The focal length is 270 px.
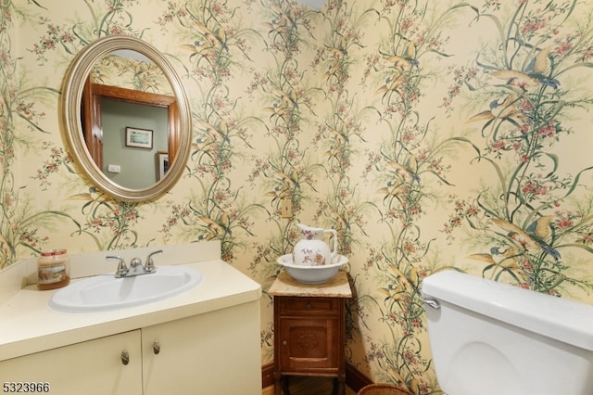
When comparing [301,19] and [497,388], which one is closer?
[497,388]

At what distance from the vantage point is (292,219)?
1.64m

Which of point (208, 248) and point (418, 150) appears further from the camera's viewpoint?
point (208, 248)

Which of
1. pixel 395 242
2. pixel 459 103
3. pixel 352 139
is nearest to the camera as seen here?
pixel 459 103

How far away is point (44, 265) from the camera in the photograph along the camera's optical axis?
0.98 m

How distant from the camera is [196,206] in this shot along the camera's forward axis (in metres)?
1.35

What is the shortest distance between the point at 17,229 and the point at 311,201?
53.4 inches

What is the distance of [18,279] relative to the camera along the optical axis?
970 millimetres

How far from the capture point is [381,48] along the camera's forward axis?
1.28 metres

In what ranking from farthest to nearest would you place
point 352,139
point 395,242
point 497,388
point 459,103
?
point 352,139, point 395,242, point 459,103, point 497,388

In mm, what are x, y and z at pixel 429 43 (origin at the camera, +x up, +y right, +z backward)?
(623, 537, -1078)

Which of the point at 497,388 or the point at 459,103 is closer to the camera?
the point at 497,388

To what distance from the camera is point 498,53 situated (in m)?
0.89

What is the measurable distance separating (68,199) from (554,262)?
68.6 inches

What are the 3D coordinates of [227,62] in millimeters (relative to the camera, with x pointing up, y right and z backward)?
(707, -362, -1399)

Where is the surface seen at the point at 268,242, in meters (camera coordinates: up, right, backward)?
(-0.26, -0.16, -1.55)

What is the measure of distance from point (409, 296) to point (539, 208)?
59 centimetres

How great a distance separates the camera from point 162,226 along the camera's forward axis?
1.28 meters

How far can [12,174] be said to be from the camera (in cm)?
99

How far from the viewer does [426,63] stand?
1.09 meters

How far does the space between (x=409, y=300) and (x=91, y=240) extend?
1.39 metres

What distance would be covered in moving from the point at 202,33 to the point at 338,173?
40.0 inches

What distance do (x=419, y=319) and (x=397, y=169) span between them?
0.65 metres
